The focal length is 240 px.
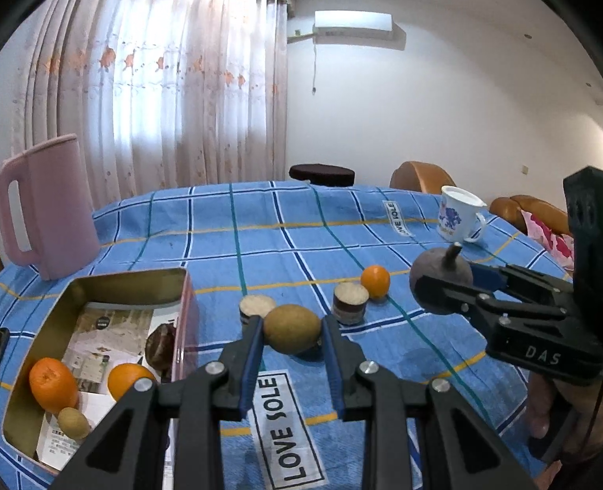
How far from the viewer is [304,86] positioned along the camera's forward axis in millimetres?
2193

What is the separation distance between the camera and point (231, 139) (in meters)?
1.607

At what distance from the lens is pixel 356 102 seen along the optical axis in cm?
216.2

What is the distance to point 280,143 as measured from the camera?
233.9 centimetres

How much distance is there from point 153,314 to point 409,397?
236 millimetres

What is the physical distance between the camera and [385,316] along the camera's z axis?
0.764 feet

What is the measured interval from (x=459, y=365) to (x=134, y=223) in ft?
1.692

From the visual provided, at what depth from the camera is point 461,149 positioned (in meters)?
2.029

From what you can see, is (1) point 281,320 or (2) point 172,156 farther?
(2) point 172,156

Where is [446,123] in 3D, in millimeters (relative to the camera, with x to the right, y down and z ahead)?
(1526, -1309, 1971)

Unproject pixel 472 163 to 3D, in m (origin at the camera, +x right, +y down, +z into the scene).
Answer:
(1.883, -0.927, 2.050)

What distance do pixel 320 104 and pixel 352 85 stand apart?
1.338ft

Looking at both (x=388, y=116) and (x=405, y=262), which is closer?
(x=405, y=262)

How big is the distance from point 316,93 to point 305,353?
104.78 inches

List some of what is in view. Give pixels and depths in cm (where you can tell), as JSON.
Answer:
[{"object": "brown kiwi", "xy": [292, 329], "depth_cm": 10.7}, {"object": "pink pitcher", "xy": [49, 207]}, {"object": "dark fruit", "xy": [162, 347], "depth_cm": 13.8}, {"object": "white mug", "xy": [457, 219], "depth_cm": 40.4}, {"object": "small kiwi", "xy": [73, 422]}, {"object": "dark stool", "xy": [322, 175], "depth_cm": 202.9}]

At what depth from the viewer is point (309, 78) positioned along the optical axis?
7.026 feet

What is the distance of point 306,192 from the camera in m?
0.444
